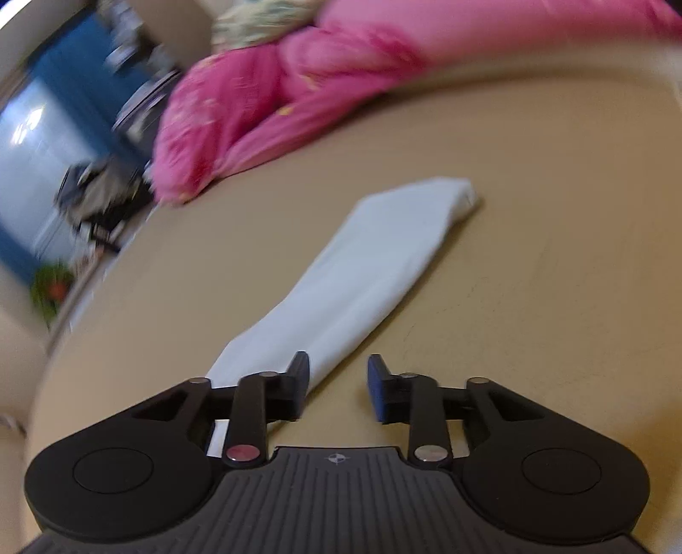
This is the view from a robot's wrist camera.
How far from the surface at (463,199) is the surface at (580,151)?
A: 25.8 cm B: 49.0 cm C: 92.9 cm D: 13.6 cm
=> D: 13.6 cm
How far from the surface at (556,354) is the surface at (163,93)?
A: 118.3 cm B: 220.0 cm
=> B: 220.0 cm
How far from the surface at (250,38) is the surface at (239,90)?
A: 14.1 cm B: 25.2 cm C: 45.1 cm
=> A: 14.1 cm
